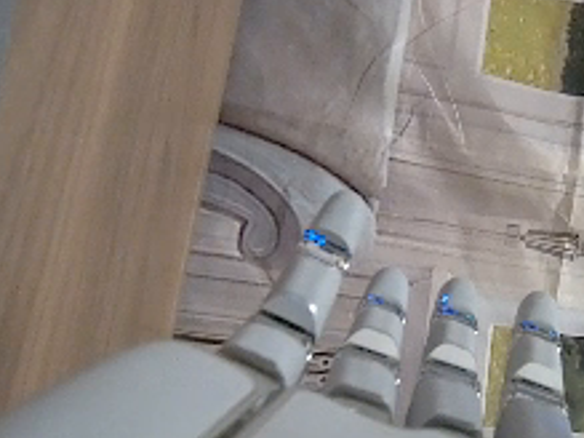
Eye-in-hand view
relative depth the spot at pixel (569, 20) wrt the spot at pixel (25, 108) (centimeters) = 22.0
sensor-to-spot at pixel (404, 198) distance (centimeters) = 49.2
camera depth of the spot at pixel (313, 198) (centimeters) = 49.5
